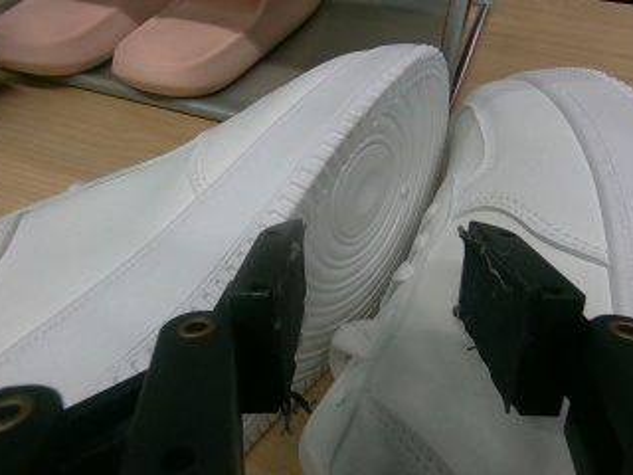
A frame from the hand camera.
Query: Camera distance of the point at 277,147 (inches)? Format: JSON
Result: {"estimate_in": 5}
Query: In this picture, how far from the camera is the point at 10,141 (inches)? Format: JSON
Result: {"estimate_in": 12}
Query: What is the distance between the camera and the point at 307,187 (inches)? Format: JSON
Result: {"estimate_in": 5}
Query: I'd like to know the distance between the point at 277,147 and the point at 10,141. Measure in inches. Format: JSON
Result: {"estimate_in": 10}
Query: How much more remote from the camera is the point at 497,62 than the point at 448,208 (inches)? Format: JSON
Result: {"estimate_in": 8}
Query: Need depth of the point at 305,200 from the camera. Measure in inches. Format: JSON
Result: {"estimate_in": 5}
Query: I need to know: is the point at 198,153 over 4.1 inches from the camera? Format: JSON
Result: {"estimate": true}
